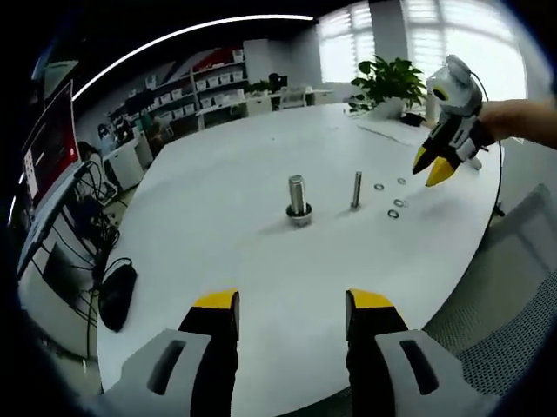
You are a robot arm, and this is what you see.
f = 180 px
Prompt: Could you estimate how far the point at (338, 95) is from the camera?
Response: About 3.394 m.

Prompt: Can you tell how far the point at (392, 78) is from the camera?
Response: The depth is 0.621 m.

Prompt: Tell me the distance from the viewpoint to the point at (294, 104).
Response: 2.885 m or so.

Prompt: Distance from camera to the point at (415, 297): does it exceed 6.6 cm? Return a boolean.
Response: true

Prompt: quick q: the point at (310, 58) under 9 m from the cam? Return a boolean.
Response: true

